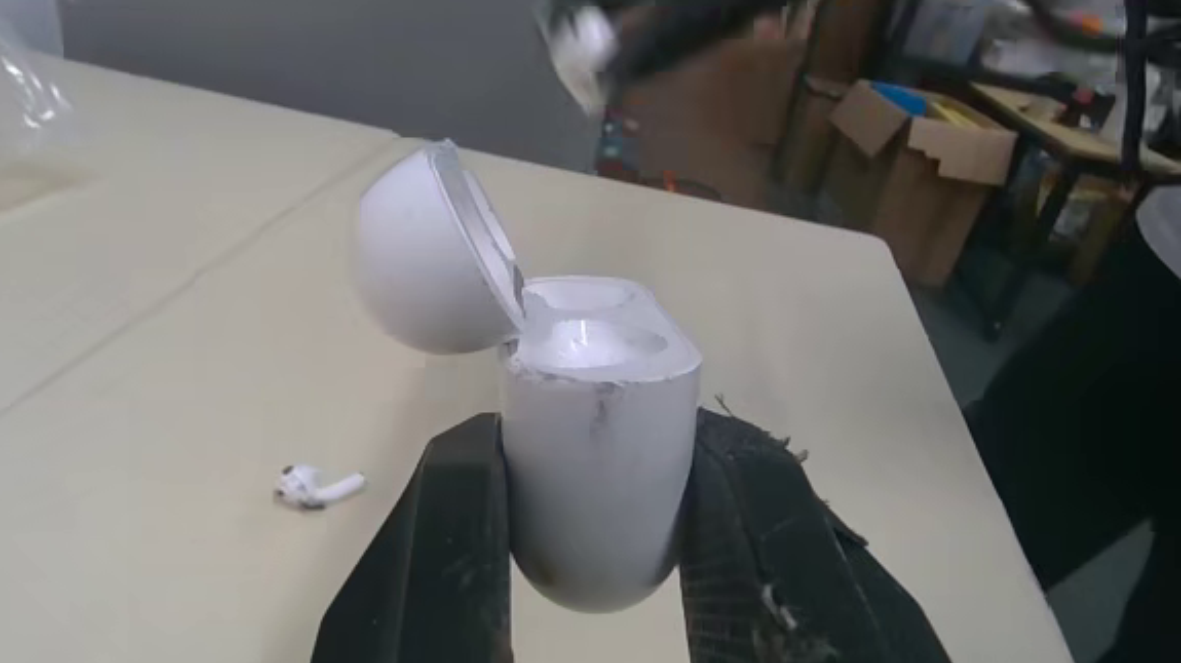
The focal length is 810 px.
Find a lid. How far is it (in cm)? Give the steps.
Position in the image: (438, 280)
Opposite edges: (388, 170), (474, 350)
Span in the image = √((474 - 388)² + (350 - 170)²) = 199 px
True span ≈ 1.9 cm
Distance = focal length × true span / span in the image = 810 × 1.9 / 199 = 7.7 cm
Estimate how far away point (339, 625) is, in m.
0.06
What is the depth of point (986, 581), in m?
0.30
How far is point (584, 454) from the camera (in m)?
0.07
